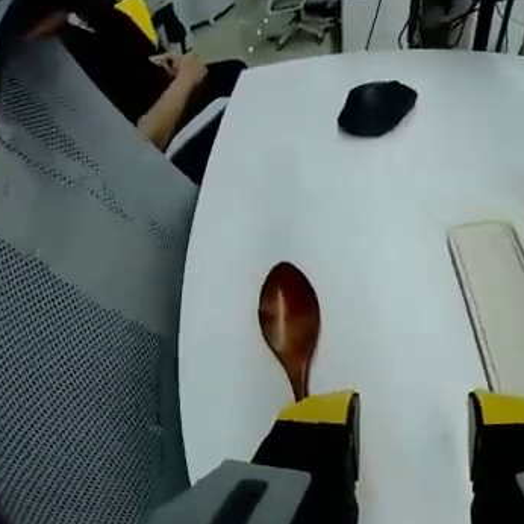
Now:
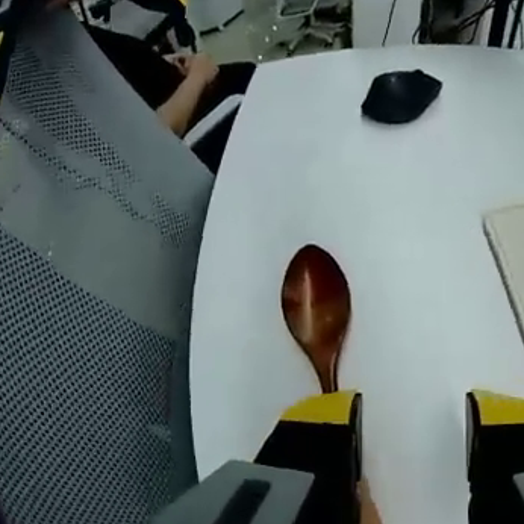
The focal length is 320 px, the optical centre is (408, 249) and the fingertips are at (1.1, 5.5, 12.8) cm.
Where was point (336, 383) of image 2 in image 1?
[306, 389]
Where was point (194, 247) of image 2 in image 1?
[181, 252]
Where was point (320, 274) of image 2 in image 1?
[292, 291]
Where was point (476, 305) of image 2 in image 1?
[436, 319]
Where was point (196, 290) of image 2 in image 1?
[183, 298]
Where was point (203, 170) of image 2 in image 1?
[186, 182]
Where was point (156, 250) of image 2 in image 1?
[144, 250]
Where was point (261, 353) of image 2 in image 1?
[241, 359]
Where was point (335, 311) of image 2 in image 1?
[306, 324]
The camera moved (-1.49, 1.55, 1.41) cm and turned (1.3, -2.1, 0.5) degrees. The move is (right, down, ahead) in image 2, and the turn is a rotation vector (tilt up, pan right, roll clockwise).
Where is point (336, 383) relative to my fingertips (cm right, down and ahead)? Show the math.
Same point in image 1: (306, 389)
Lens distortion: too large to triangulate
Depth by eye ≈ 15.3 cm
Right of the camera ≈ -3.8 cm
Down from the camera ≈ 7.0 cm
Offset = (right, down, depth) - fingertips = (-3.8, 7.0, 15.3) - (1.1, 5.5, 12.8) = (-4.9, 1.5, 2.5) cm
Would the fingertips close on that exact spot? no
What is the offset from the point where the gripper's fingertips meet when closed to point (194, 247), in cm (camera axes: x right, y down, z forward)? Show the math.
Same point in image 1: (181, 252)
Lens distortion: too large to triangulate
Depth by eye ≈ 22.0 cm
Right of the camera ≈ -17.6 cm
Down from the camera ≈ -0.1 cm
Offset = (right, down, depth) - fingertips = (-17.6, -0.1, 22.0) - (1.1, 5.5, 12.8) = (-18.7, -5.6, 9.2) cm
Would the fingertips close on that exact spot? no
